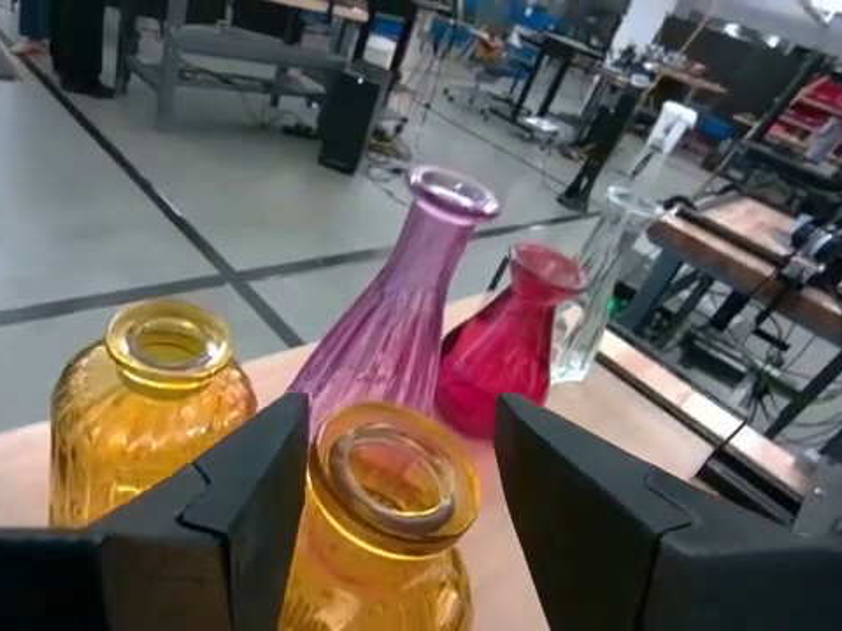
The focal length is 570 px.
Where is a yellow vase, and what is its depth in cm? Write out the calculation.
Position in the image: (153, 393)
Opposite edges: (51, 455), (229, 336)
Apparent size = √((229 - 51)² + (455 - 336)²) = 214 px
Physical size ≈ 6.0 cm
Depth = focal length × physical size / apparent size = 570 × 6.0 / 214 = 16.0 cm
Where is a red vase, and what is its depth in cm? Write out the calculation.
Position in the image: (497, 349)
Opposite edges: (471, 436), (539, 244)
Apparent size = √((539 - 471)² + (436 - 244)²) = 204 px
Physical size ≈ 10.8 cm
Depth = focal length × physical size / apparent size = 570 × 10.8 / 204 = 30.2 cm
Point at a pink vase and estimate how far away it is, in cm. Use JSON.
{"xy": [376, 358], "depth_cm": 22.1}
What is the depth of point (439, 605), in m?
0.117
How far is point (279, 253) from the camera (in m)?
2.451
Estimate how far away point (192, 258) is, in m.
2.221
